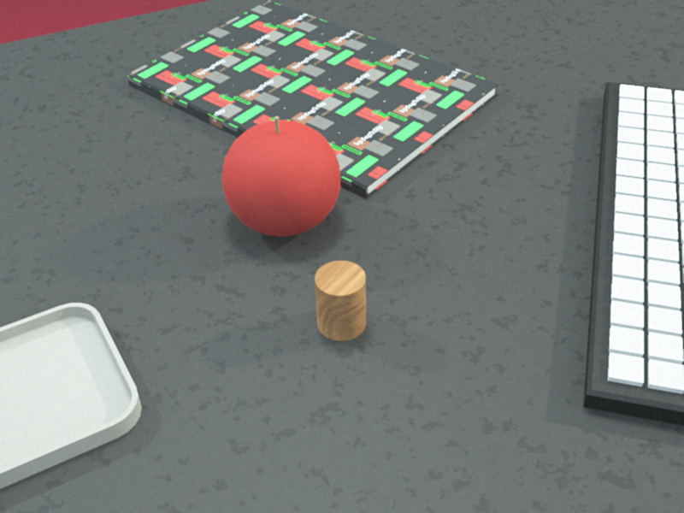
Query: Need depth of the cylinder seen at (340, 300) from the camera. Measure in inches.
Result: 17.4 inches
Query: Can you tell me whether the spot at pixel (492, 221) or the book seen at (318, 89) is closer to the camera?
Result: the spot at pixel (492, 221)
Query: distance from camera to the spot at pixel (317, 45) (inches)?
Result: 27.1 inches
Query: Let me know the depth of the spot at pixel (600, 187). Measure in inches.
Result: 21.2 inches
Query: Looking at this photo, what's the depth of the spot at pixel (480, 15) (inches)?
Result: 29.2 inches
